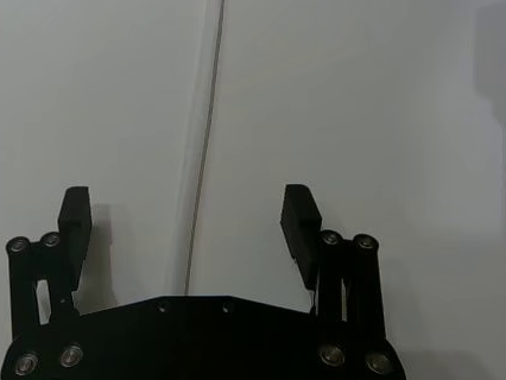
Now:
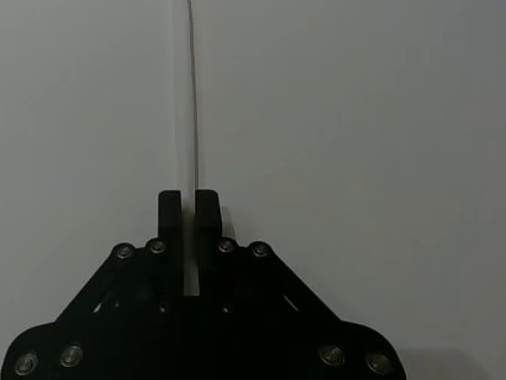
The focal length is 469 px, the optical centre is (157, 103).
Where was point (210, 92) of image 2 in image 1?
[219, 90]
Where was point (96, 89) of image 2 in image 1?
[106, 89]
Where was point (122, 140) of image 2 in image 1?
[133, 139]
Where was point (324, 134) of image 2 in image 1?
[334, 132]
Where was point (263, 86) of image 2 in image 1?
[271, 84]
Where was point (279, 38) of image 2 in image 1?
[287, 37]
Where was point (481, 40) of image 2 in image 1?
[488, 38]
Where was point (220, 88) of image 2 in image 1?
[229, 87]
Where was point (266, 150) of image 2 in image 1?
[277, 147]
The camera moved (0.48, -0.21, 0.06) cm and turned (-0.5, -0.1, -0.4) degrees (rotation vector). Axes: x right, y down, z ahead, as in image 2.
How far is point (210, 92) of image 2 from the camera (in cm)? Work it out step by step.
Match in image 1: (219, 90)
Lens distortion: small
Corrected for the turn = (219, 90) rotated by (0.5, 0.1, 0.4) degrees = (220, 86)
Shift in x = 220 - 210 = 10 px
Pixels from centre = 220 - 157 = 63 px
Depth = (focal length · move right - pixels from centre · move ahead) / shift = (469 · 0.48 - 63 · 0.06) / 10 = (225.12 - 3.78) / 10 = 221.34 / 10 = 22.1 cm
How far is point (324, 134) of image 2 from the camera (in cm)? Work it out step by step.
Match in image 1: (334, 132)
Lens distortion: small
Corrected for the turn = (334, 132) rotated by (0.5, 0.1, 0.4) degrees = (335, 129)
Shift in x = 335 - 324 = 11 px
Pixels from centre = 335 - 157 = 178 px
Depth = (focal length · move right - pixels from centre · move ahead) / shift = (469 · 0.48 - 178 · 0.06) / 11 = (225.12 - 10.68) / 11 = 214.44 / 11 = 19.5 cm
